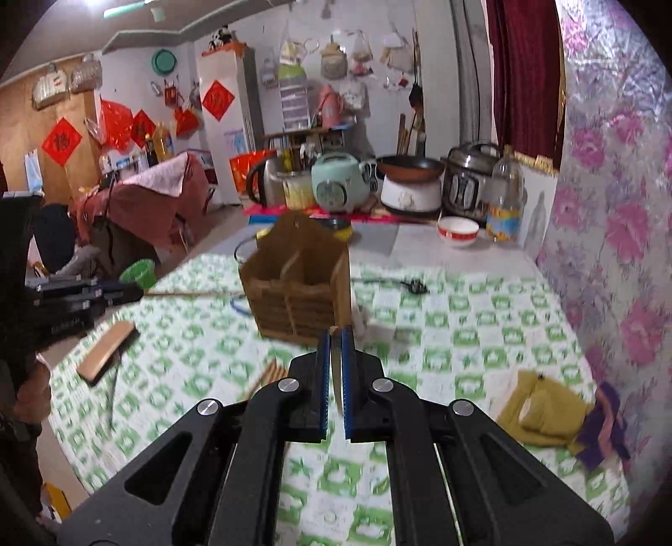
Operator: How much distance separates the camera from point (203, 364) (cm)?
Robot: I'd estimate 37.2 cm.
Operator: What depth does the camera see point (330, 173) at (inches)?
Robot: 34.0 in from the camera.
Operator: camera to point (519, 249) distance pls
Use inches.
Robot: Looks like 24.1 in.
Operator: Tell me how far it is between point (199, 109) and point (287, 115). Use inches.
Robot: Best guess: 50.0 in.
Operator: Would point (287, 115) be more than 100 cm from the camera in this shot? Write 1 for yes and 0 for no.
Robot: 1
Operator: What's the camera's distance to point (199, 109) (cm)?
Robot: Somewhere near 219.6 cm.
